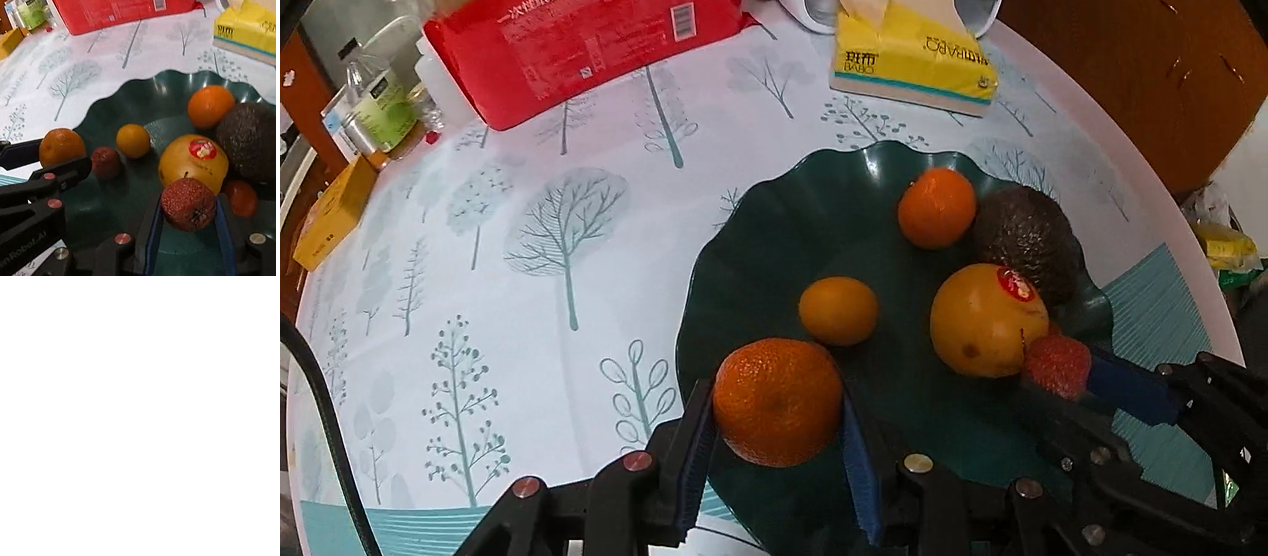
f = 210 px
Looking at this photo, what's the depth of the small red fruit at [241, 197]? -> Close to 13.5 centimeters.
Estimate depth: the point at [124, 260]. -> Looks like 7.1 centimeters.
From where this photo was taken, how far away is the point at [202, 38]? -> That's 30.0 centimeters.
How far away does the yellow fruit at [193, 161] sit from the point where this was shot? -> Depth: 13.2 centimeters.
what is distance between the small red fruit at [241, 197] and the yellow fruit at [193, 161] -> Somewhere around 4.8 centimeters.
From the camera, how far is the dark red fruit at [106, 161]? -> 18.6 centimeters from the camera.
